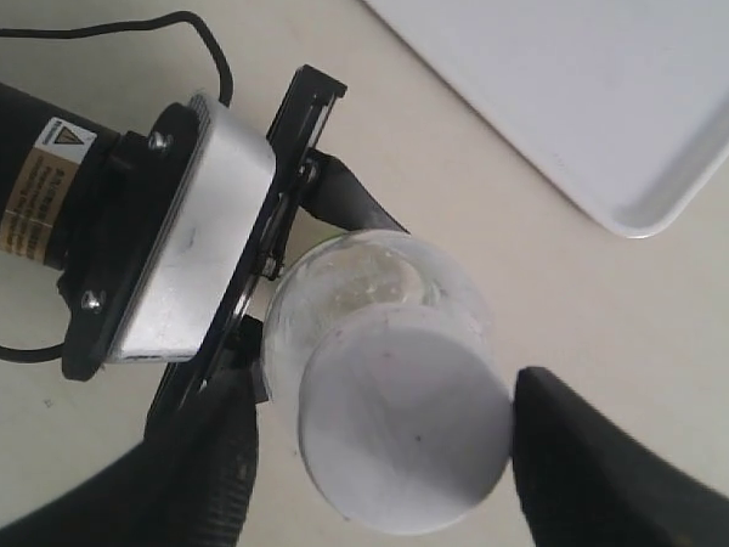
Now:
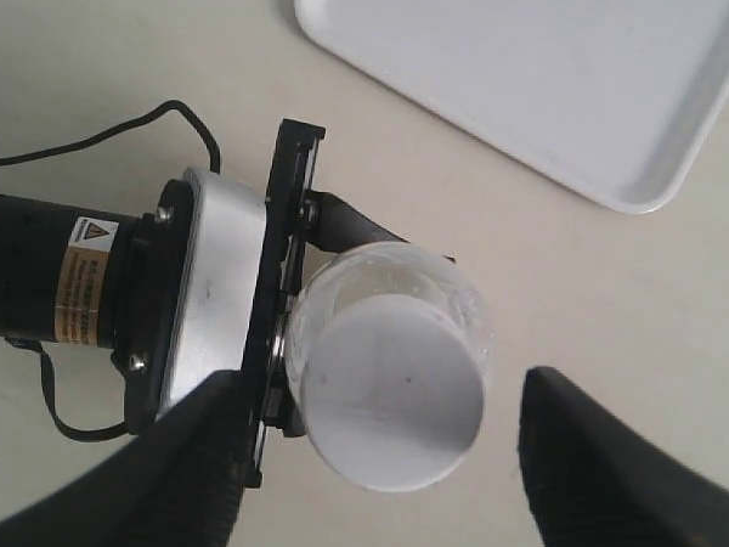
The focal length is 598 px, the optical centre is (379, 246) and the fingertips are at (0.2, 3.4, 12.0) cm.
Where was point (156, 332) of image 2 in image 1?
[121, 271]
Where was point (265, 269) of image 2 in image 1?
[257, 228]
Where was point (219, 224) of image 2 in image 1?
[221, 167]
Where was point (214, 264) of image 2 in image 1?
[205, 211]
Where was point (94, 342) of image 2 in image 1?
[40, 259]
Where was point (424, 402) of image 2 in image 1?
[440, 444]
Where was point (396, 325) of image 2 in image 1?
[416, 348]
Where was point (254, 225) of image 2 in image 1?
[259, 178]
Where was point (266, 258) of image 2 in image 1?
[261, 216]
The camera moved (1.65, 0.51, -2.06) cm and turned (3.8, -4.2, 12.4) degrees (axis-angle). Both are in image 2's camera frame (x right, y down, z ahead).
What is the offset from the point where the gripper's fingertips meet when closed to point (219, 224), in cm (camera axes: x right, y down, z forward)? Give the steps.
Same point in image 1: (221, 167)
Lens distortion: small
Corrected for the turn = (221, 167) rotated by (-3.8, 4.2, -12.4) degrees = (259, 238)
Parallax in x = 259 - 219 = 40 px
Pixels from centre = 259 - 379 = -120 px
Depth = (focal length * move right - pixels from centre * move ahead) / parallax = (598 * 1.65 - (-120) * (-2.06)) / 40 = (986.7 - 247.2) / 40 = 739.5 / 40 = 18.5 cm
Right of the camera = (x - centre x) * depth / focal length = (219 - 379) * 18.5 / 598 = -4.9 cm
Down from the camera = (y - centre y) * depth / focal length = (224 - 246) * 18.5 / 598 = -0.7 cm
From the fingertips = (right, down, depth) - fingertips = (-4.9, -0.7, 18.5) - (0.2, 3.4, 12.0) = (-5.1, -4.1, 6.5) cm
Is that point where the fingertips would close? no
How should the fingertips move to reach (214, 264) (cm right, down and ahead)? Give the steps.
Same point in image 1: (205, 211)
Lens distortion: small
Corrected for the turn = (205, 211) rotated by (-3.8, 4.2, -12.4) degrees = (252, 283)
Parallax in x = 252 - 214 = 38 px
Pixels from centre = 252 - 379 = -127 px
Depth = (focal length * move right - pixels from centre * move ahead) / parallax = (598 * 1.65 - (-127) * (-2.06)) / 38 = (986.7 - 261.62) / 38 = 725.08 / 38 = 19.1 cm
Right of the camera = (x - centre x) * depth / focal length = (214 - 379) * 19.1 / 598 = -5.3 cm
Down from the camera = (y - centre y) * depth / focal length = (264 - 246) * 19.1 / 598 = 0.6 cm
From the fingertips = (right, down, depth) - fingertips = (-5.3, 0.6, 19.1) - (0.2, 3.4, 12.0) = (-5.5, -2.8, 7.1) cm
Is that point where the fingertips would close? no
